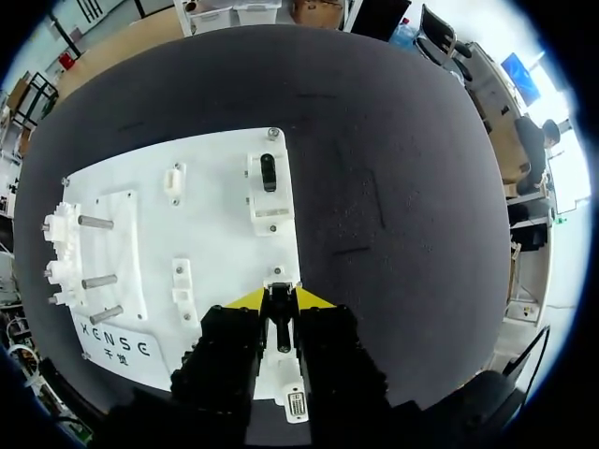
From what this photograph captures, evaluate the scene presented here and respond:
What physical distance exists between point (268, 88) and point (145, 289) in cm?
22.8

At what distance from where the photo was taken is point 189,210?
145 mm

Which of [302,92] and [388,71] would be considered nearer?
[302,92]

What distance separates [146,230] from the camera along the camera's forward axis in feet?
0.454

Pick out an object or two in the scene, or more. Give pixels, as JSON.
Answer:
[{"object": "small dark plug", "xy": [280, 327]}]

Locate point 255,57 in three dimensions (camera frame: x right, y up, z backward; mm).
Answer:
(-41, 197, -180)

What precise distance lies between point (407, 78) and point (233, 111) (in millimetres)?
265

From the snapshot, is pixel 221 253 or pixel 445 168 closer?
pixel 221 253

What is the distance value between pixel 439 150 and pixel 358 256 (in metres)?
0.185

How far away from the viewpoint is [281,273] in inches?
5.69

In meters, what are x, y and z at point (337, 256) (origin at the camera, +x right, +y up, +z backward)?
(0.041, -0.032, -0.162)

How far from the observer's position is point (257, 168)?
0.134m

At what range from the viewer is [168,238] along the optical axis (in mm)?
140

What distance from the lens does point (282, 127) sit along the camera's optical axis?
0.171 meters

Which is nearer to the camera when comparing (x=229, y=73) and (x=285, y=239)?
(x=285, y=239)

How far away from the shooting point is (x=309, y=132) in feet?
0.568

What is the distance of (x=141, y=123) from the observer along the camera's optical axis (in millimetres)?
156

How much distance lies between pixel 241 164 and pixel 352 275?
133 mm
